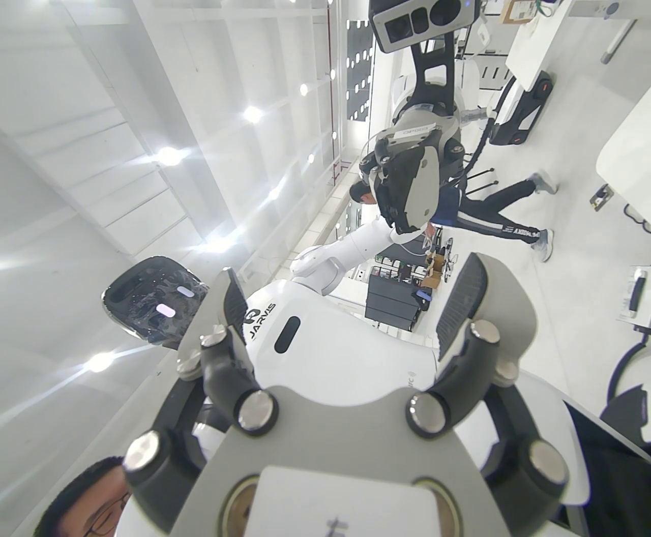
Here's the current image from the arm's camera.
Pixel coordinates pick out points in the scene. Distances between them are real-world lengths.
Estimate the distance that separates the point at (558, 147) and the point at (224, 315). roughly 263.9 cm
Between the point at (316, 273) and the point at (548, 206), how far is it? roughly 212.3 cm
What is the true 3D distance from the point at (300, 330) to the point at (350, 352)? roughly 9.7 cm
Now determine: the point at (224, 315) or the point at (548, 206), which is farther from the camera? the point at (548, 206)
What's the camera's distance to the point at (300, 330)? roughly 41.3 cm
Tell me the distance from the camera to the point at (567, 204). roughly 158.4 cm
Has the point at (316, 273) got more than 88 cm of space between it and the camera? no
